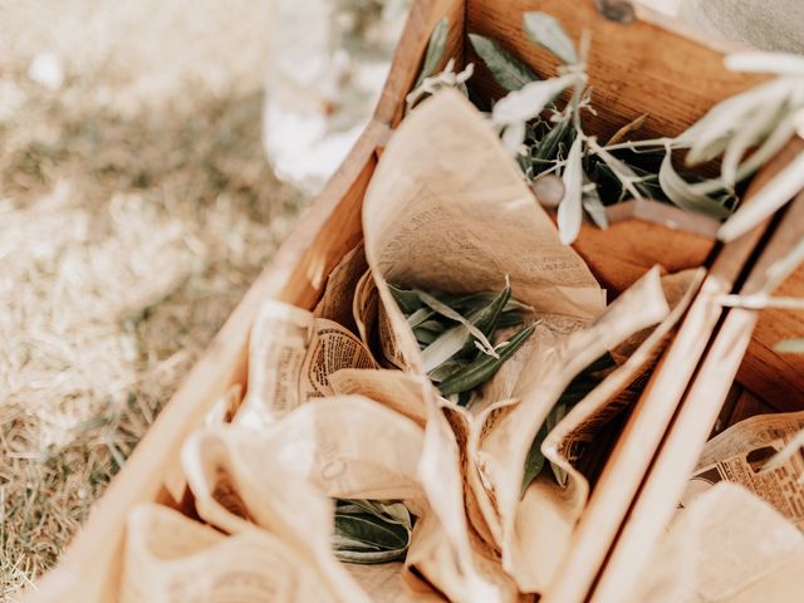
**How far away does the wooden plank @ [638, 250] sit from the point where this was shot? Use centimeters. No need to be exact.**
64 cm

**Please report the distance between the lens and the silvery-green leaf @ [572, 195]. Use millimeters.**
634 mm

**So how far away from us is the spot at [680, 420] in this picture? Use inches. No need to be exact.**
24 in

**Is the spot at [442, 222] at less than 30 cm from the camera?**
no

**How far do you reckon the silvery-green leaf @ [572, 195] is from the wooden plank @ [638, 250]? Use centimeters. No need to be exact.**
5 cm

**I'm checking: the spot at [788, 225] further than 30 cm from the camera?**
yes

